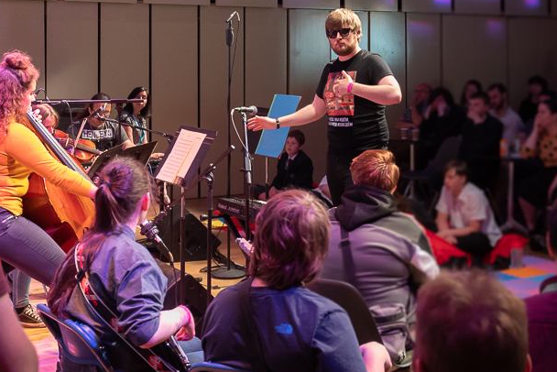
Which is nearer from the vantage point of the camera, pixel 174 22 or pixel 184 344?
pixel 184 344

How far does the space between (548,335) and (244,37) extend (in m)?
3.64

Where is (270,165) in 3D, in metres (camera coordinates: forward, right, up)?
(4.54, -0.04, 0.12)

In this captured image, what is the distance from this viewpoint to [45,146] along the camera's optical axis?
3.96 m

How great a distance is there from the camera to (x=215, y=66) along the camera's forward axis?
16.5 ft

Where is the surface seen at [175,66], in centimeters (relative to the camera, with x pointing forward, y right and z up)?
(504, -66, 77)

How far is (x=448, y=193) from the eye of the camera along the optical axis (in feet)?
20.3

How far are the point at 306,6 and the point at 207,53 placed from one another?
708 mm

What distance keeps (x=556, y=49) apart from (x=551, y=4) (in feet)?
1.73

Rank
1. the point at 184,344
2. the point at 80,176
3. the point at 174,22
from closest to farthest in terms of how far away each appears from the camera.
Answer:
the point at 184,344, the point at 80,176, the point at 174,22

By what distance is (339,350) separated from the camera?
5.82 feet

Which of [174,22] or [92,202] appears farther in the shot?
[174,22]

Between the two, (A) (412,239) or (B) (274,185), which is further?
(B) (274,185)

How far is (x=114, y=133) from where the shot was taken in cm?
503

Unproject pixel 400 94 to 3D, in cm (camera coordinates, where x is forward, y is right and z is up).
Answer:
(385, 61, 46)

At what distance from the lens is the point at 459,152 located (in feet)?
22.6

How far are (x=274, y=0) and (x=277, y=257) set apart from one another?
345 cm

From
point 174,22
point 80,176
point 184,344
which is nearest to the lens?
point 184,344

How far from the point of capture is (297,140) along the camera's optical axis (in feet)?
14.7

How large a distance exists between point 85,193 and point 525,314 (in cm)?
284

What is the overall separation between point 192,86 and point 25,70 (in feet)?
4.72

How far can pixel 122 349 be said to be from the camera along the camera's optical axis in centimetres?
233

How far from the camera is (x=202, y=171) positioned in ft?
14.1
